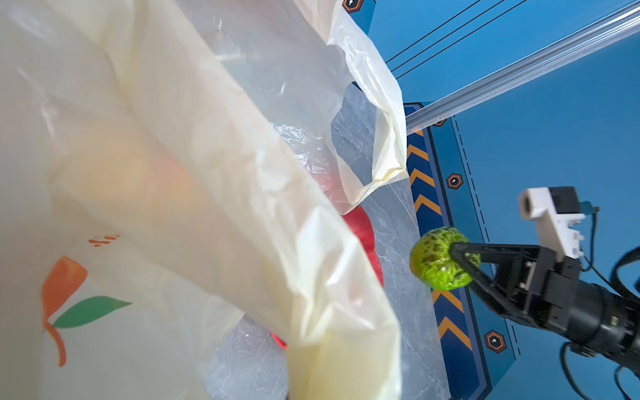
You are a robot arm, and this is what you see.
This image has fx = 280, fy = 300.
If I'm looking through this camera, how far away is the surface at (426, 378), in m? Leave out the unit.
0.600
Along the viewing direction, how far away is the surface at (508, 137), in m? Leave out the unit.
0.731
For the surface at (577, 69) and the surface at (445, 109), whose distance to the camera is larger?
surface at (445, 109)
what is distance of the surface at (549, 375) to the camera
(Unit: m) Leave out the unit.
0.610
